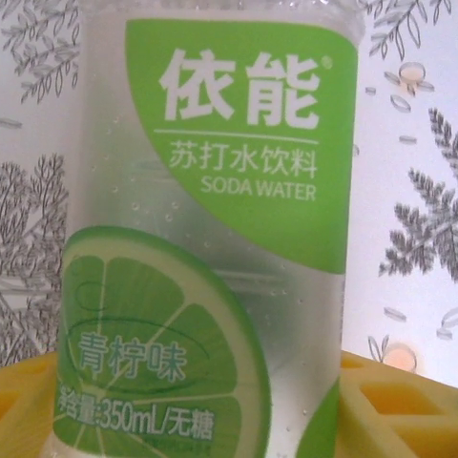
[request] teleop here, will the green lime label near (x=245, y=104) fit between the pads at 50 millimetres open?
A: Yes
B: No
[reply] A
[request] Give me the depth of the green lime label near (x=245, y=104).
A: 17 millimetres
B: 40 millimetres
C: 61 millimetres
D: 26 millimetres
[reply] C
